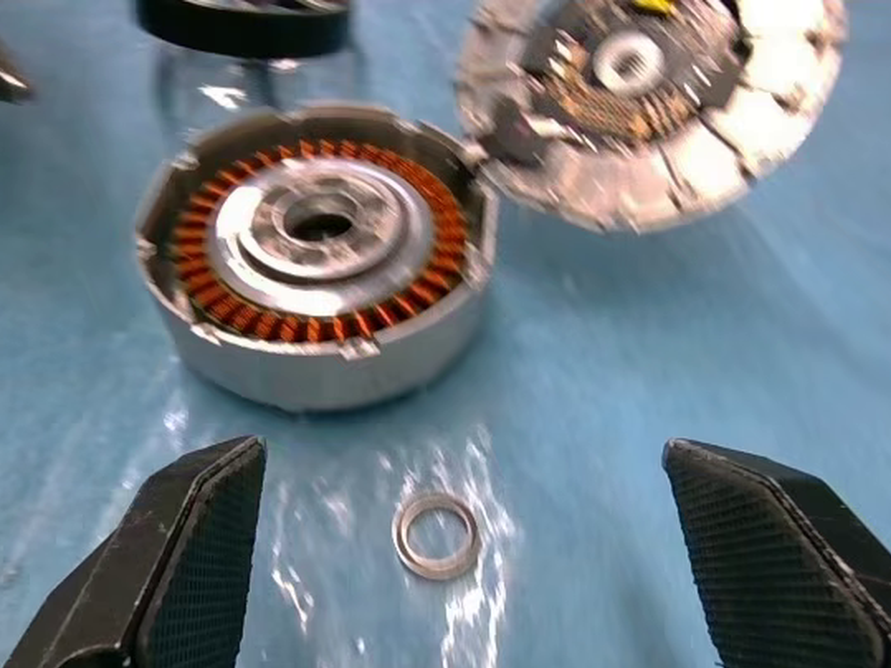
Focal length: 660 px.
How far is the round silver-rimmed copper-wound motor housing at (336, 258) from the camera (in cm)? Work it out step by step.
Real span ≈ 8.7 cm
Endpoints: (141, 258), (493, 258)
Span in the image = 493 - 141 = 352 px
Depth = focal length · real span / span in the image = 660 · 8.7 / 352 = 16.3 cm
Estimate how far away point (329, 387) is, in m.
0.15
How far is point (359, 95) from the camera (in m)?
0.25
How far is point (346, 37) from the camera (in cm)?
24.7
